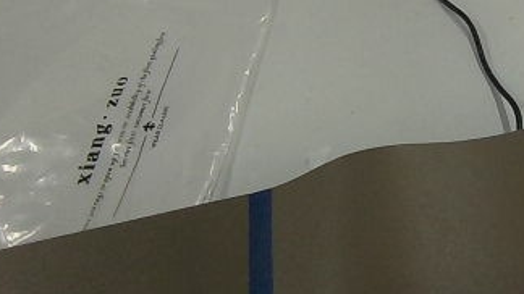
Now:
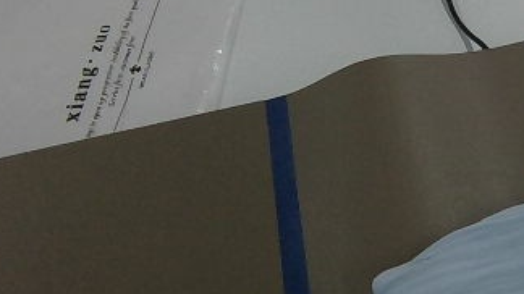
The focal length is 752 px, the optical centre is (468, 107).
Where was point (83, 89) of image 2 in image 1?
[96, 148]
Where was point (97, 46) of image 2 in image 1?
[113, 100]
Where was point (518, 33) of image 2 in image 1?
out of view
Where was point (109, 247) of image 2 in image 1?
out of view
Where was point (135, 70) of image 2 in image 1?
[148, 127]
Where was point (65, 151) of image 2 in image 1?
[36, 250]
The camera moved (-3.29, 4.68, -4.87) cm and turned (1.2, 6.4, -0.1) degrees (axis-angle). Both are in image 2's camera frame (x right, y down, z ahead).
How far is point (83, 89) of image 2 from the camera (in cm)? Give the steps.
Same point in image 1: (96, 148)
Lens distortion: small
Without the rotation = (96, 148) rotated by (-1.2, -6.4, 0.1) degrees = (-16, 166)
Disparity in x = -16 − 83 = -99 px
Pixels from centre = -16 − 468 = -484 px
Depth = (focal length × move right − pixels from centre × move ahead) ÷ disparity = (752 × (-3.29) − (-484) × (-4.87)) ÷ (-99) = (-2474.08 − 2357.08) ÷ (-99) = -4831.16 ÷ (-99) = 48.8 cm
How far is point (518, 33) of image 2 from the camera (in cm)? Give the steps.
Same point in image 1: out of view, so can't triangulate
Depth by eye ≈ 51.1 cm
